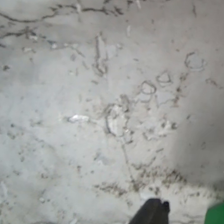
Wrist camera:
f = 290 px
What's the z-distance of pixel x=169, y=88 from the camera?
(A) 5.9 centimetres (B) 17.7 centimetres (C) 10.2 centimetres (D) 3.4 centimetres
(C)
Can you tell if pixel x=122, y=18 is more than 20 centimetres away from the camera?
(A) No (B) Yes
(A)
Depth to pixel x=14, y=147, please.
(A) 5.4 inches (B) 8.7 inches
(A)
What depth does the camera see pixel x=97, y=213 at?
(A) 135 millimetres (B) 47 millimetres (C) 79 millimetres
(A)
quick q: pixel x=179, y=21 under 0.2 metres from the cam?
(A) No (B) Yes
(B)
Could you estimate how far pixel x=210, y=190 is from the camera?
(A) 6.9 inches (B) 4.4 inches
(B)
